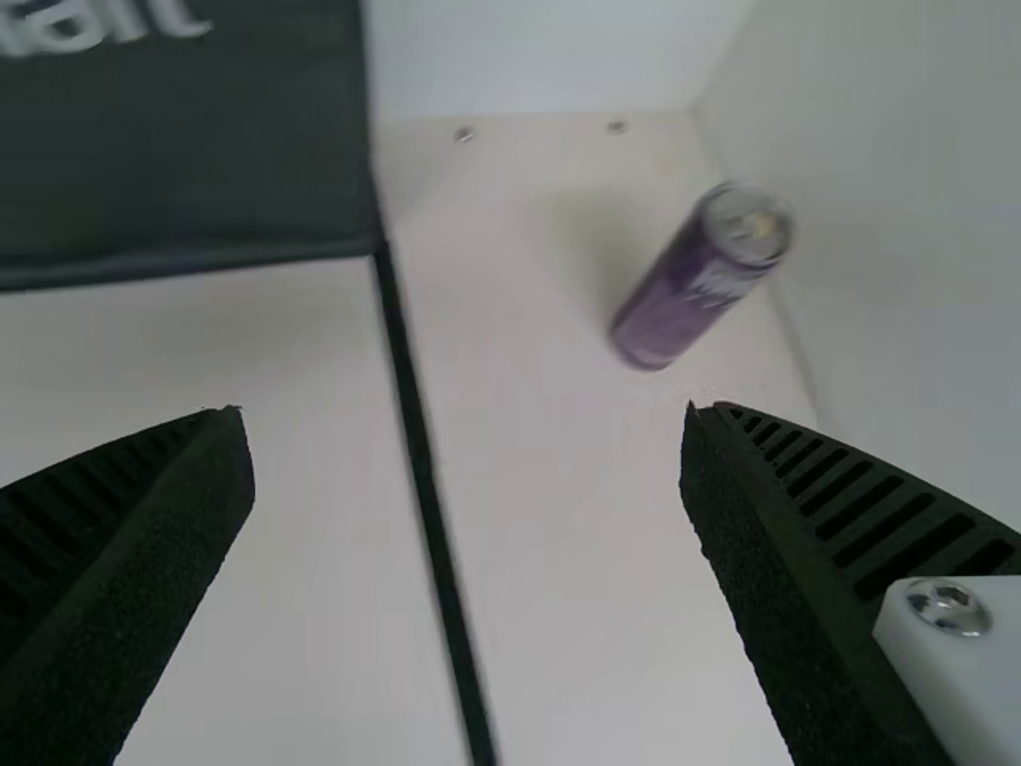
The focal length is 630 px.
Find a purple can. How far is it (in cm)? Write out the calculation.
Pixel: (683, 300)
Endpoints: (667, 247), (728, 308)
Span in the image = sqrt((728 - 667)^2 + (308 - 247)^2) = 86 px
Actual span: about 5.2 cm
Depth = focal length * actual span / span in the image = 630 * 5.2 / 86 = 38.1 cm
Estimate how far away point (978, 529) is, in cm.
7.6
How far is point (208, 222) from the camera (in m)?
0.399
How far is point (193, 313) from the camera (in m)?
0.421
